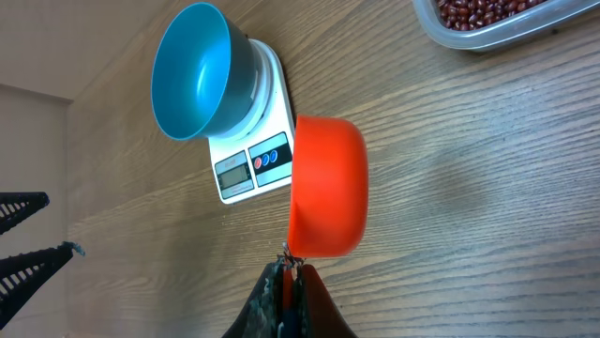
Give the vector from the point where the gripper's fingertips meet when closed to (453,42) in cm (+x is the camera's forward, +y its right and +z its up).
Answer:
(12.8, 11.5, 12.7)

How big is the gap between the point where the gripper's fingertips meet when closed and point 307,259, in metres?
0.29

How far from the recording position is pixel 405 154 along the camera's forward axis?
0.31 metres

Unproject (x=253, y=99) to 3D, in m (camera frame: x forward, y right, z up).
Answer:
(0.381, -0.055, 0.084)

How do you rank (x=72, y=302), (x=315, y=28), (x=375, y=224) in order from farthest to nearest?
(x=72, y=302), (x=315, y=28), (x=375, y=224)

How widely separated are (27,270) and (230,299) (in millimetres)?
251

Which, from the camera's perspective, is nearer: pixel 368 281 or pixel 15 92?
pixel 368 281

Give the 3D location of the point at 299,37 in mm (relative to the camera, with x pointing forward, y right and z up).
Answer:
(399, 3, 171)

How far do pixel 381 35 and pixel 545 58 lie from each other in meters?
0.15

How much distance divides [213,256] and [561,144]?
44.3 cm

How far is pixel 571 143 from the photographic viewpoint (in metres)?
0.23

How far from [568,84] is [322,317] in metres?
0.28

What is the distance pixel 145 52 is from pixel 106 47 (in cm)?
14.0

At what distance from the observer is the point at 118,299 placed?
2.155 feet

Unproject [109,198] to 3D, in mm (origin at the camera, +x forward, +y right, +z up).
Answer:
(720, -448, -74)

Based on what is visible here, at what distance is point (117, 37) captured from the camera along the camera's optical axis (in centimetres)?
68.9

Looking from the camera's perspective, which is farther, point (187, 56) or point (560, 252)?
point (187, 56)

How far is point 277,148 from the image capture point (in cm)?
38.2

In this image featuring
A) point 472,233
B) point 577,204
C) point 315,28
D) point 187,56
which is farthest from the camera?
point 187,56

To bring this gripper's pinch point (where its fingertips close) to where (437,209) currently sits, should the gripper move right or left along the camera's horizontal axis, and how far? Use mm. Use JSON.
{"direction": "right", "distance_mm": 132}

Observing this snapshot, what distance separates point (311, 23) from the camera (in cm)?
38.8

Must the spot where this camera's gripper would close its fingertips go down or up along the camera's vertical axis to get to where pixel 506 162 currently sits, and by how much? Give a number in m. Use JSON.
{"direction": "up", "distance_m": 0.039}

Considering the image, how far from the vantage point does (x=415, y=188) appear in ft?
0.98

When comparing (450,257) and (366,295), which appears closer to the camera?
(450,257)

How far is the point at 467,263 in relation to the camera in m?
0.27

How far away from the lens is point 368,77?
0.34m

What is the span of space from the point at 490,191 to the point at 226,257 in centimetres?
35.6
